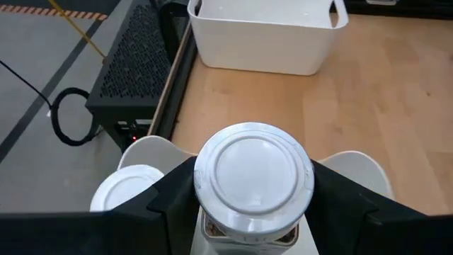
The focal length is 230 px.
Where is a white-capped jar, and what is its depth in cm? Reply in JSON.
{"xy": [253, 177], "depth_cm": 8.2}
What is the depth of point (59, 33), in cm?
174.6
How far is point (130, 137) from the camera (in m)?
0.780
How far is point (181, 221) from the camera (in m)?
0.069
